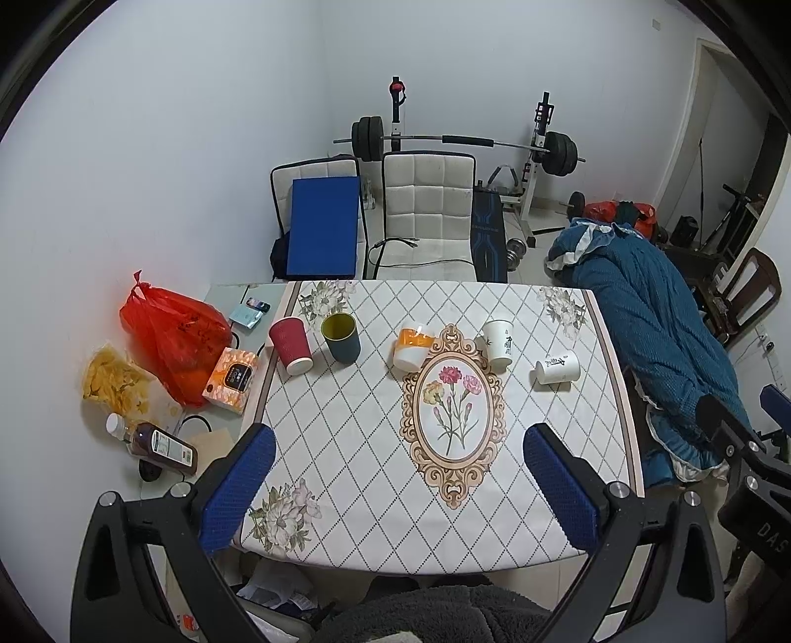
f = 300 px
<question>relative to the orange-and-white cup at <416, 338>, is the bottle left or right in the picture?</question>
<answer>Left</answer>
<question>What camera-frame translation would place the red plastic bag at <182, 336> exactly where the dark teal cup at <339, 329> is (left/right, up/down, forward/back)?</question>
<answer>368 mm to the right / 15 mm up / 75 mm forward</answer>
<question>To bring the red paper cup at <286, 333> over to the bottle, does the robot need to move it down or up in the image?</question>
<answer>Down</answer>
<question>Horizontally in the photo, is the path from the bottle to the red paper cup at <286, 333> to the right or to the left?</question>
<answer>Right</answer>
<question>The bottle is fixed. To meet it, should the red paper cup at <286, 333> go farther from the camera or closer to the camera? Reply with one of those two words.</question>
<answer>Closer</answer>
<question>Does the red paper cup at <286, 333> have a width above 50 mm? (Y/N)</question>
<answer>Y</answer>
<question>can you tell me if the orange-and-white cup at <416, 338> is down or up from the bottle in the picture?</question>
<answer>Up</answer>
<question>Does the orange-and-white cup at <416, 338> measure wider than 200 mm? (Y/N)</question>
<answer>N</answer>
